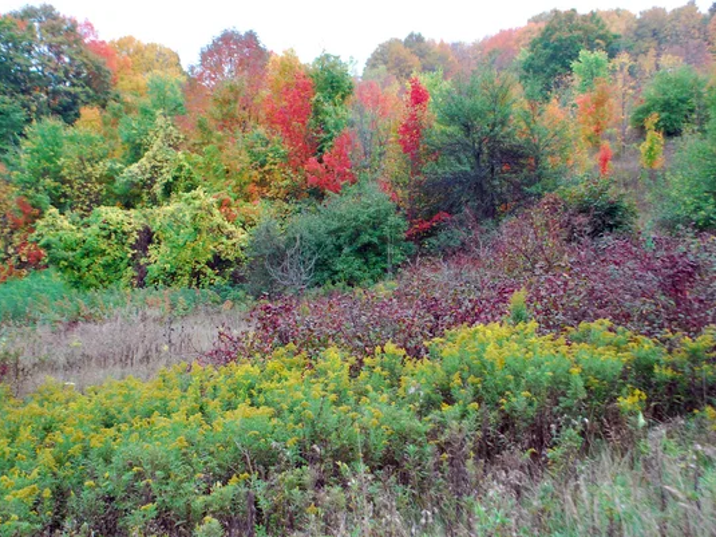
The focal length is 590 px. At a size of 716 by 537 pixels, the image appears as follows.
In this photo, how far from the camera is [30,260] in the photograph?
24.5 m

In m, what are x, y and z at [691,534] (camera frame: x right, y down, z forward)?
(1.48, 1.18, 2.58)

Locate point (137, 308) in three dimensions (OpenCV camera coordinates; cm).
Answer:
(-528, 96, 1413)

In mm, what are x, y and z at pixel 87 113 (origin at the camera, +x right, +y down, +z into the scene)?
(-14692, -8444, 32180)

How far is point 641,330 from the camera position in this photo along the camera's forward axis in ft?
16.5

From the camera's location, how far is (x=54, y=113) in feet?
117

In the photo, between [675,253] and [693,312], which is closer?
[693,312]

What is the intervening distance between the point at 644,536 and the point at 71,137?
2897 cm

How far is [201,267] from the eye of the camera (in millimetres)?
18023

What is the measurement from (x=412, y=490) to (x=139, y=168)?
21873mm

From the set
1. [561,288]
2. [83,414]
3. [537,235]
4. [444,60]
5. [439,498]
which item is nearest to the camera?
[439,498]

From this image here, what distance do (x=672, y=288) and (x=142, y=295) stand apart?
1370 centimetres

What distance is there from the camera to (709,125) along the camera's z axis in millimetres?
15024

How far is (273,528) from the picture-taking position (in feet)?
10.8

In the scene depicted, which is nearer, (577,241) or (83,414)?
(83,414)

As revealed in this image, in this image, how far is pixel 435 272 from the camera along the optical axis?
1206 cm

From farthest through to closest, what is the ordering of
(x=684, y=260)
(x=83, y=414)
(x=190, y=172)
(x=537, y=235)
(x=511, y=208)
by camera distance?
1. (x=190, y=172)
2. (x=511, y=208)
3. (x=537, y=235)
4. (x=684, y=260)
5. (x=83, y=414)

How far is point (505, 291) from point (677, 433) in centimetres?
397

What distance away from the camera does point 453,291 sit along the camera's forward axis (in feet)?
27.2

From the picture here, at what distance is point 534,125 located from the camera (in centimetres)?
1897

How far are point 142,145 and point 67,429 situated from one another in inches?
882

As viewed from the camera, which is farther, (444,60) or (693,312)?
(444,60)

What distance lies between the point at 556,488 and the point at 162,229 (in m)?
16.8
